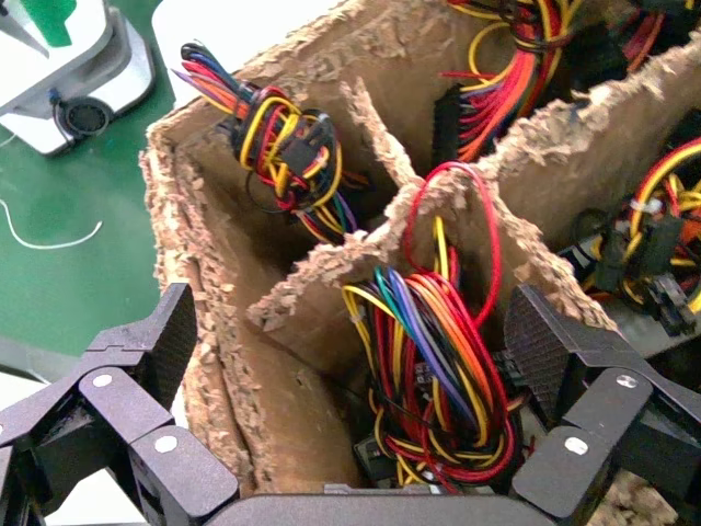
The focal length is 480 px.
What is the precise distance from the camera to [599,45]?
21.8 cm

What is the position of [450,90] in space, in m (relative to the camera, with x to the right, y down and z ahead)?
(0.050, -0.086, 0.243)

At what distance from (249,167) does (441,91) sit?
0.363 feet

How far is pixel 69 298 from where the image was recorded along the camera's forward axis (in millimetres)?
1417

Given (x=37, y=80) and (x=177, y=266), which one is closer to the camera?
(x=177, y=266)

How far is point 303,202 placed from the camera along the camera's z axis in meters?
0.22

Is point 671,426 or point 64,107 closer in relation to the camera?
point 671,426

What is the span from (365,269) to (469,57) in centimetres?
12.1

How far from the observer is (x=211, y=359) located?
0.16 meters

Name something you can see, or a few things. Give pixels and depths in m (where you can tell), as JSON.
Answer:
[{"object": "torn divider", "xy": [322, 284], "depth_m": 0.177}, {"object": "power supply", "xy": [425, 372]}]

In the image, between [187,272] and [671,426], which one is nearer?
[671,426]

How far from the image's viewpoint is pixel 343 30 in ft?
0.68

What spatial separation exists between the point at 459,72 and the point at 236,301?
15.4 cm

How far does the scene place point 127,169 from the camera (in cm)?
159.0

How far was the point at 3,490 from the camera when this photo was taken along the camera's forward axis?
68mm

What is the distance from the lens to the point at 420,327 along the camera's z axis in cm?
17.2

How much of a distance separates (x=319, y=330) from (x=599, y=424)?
0.13 m

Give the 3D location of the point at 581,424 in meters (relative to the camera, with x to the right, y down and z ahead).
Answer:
(0.040, 0.028, 0.085)
